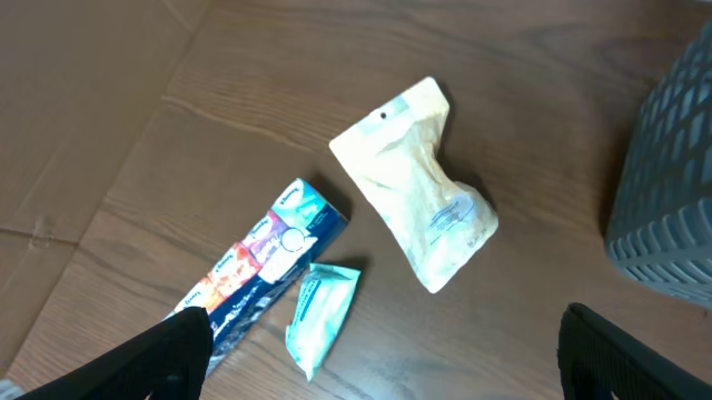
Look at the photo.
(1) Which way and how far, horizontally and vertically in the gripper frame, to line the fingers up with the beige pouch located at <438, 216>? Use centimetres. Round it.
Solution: right: 9, down: 12
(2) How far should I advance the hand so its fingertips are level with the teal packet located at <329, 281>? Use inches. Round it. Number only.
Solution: 10
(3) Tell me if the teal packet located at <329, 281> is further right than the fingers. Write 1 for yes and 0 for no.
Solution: 0
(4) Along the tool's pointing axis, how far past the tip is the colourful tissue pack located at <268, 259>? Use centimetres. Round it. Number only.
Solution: 27
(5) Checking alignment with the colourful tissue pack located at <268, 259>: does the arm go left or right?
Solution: left
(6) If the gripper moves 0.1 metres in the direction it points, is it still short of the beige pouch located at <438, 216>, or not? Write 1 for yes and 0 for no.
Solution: 1
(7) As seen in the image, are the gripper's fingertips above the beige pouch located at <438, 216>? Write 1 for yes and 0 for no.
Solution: 0
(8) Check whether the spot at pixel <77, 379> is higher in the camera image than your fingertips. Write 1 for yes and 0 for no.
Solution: 0
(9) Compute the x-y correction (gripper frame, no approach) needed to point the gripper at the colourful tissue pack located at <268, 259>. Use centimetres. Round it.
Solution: left: 10, down: 17
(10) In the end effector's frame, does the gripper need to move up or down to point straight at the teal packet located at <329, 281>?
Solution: down
